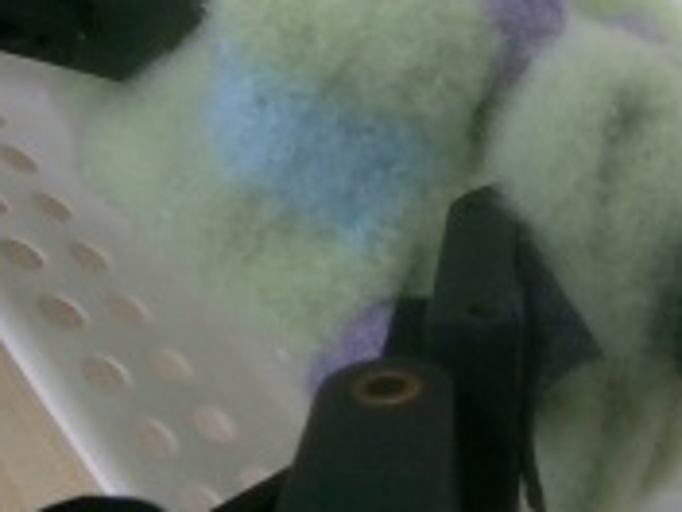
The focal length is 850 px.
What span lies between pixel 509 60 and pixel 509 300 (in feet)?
0.101

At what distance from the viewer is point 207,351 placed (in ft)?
0.636

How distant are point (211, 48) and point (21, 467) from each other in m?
0.159

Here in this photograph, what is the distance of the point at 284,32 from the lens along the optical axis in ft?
0.288

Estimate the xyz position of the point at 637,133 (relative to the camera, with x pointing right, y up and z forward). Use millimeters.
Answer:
(32, 13, 87)

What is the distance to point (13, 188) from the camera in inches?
7.58

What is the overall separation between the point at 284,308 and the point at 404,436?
0.038 m

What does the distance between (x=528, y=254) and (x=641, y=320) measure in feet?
0.047

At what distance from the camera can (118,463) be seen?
0.480ft

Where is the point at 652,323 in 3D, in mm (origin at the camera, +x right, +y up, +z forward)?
(34, -8, 89)

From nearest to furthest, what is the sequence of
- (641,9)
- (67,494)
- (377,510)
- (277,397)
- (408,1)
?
1. (377,510)
2. (408,1)
3. (641,9)
4. (277,397)
5. (67,494)

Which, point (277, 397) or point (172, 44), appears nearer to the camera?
point (172, 44)

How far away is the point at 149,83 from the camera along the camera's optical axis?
105mm

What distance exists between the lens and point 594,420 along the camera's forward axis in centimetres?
9.2

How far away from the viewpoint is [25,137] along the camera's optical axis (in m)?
0.207

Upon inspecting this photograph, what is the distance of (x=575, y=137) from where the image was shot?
0.288 feet

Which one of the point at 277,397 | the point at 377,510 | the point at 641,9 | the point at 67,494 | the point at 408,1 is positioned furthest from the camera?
the point at 67,494

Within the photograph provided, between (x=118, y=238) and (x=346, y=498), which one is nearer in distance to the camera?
(x=346, y=498)

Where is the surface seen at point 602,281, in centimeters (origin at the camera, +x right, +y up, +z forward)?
(2.9, -0.3, 8.9)

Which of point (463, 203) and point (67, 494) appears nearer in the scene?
point (463, 203)

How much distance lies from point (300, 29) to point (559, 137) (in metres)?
0.029

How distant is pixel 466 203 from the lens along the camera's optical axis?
0.304 feet

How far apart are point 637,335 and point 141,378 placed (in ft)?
0.369
